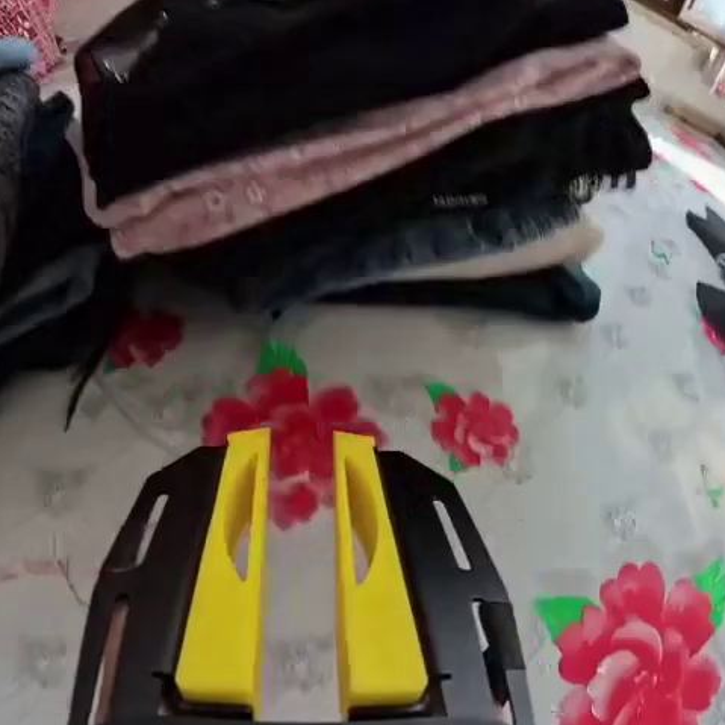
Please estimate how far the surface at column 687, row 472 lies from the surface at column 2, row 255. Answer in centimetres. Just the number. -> 71.4
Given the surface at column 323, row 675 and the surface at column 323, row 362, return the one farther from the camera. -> surface at column 323, row 362
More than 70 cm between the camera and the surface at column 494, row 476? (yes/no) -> No.
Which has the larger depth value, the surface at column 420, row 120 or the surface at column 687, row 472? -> surface at column 687, row 472
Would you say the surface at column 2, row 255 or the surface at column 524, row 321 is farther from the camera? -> surface at column 524, row 321
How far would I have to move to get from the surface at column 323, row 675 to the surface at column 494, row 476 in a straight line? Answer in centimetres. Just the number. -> 24.0
